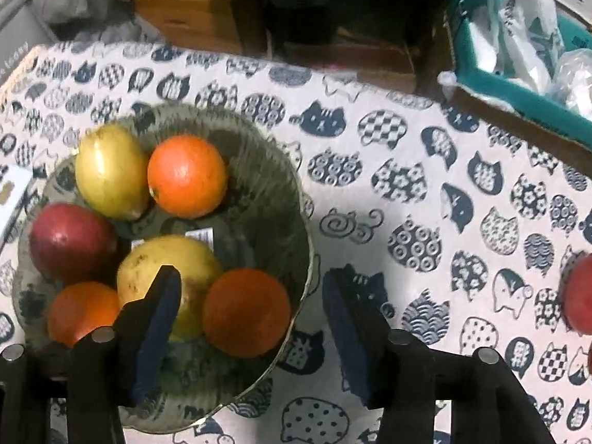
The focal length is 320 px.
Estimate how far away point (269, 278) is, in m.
0.158
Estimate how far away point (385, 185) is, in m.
0.214
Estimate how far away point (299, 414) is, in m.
0.160
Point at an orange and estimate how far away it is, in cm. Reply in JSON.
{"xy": [247, 311], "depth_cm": 14.7}
